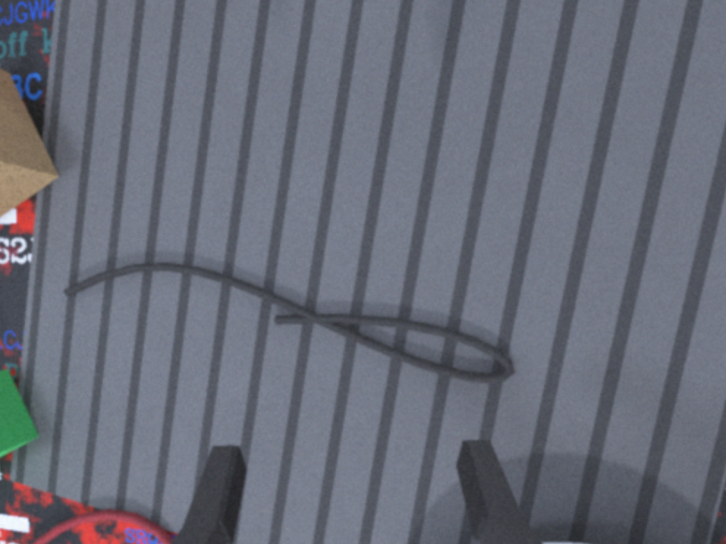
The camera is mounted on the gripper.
Seen from the camera, the point at (178, 219) lies at a depth of 23.7 centimetres.
From the lens, the point at (687, 38) is about 19.9 centimetres away.
The actual distance between the point at (402, 534) and the point at (93, 198) is close to 27.0 centimetres.
The z-distance from the camera to the point at (537, 461) is 20.7 centimetres.
The camera sees the point at (254, 377) at a depth of 23.0 centimetres.
